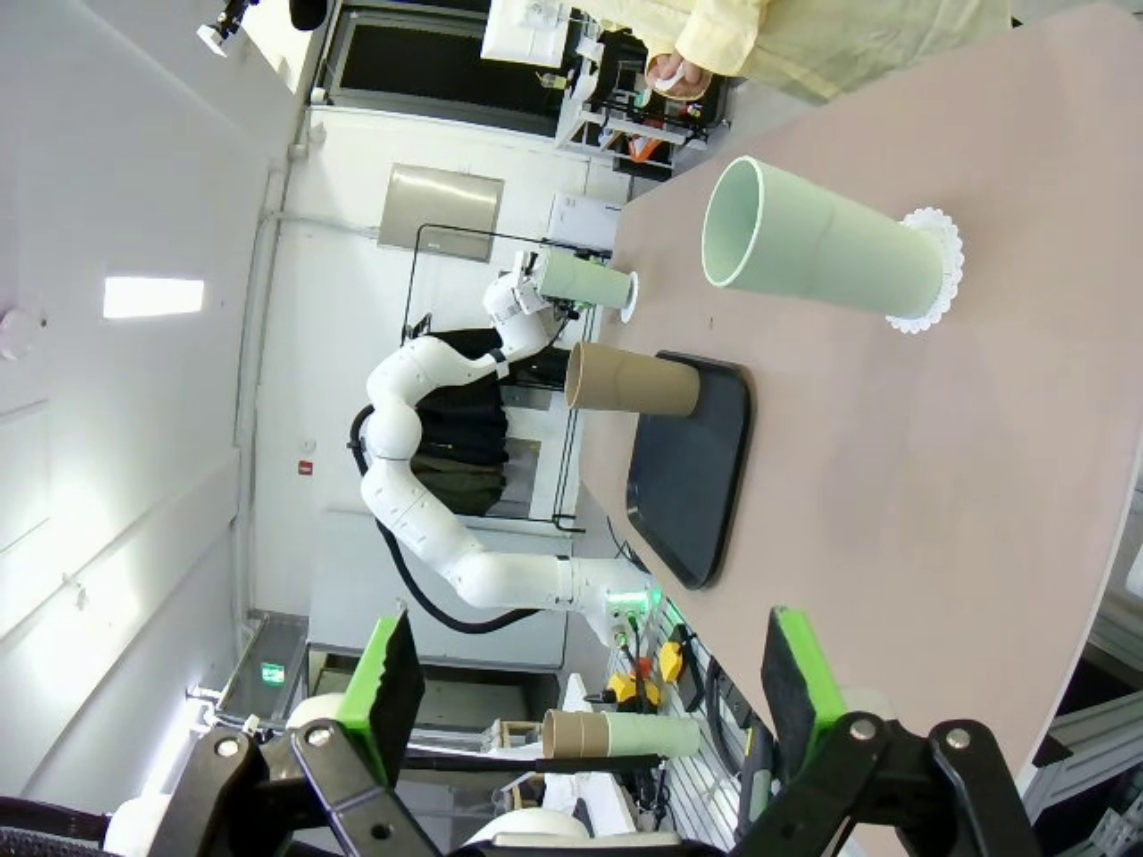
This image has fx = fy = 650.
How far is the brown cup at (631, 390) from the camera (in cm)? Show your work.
Real span ≈ 7.0 cm
Opposite edges: (630, 411), (635, 354)
Span in pixels = sqrt((635 - 630)^2 + (411 - 354)^2) = 57 px
Depth = focal length * real span / span in pixels = 650 * 7.0 / 57 = 79.8 cm
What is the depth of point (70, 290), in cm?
178.2
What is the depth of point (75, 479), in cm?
200.6
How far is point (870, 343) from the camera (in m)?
0.476
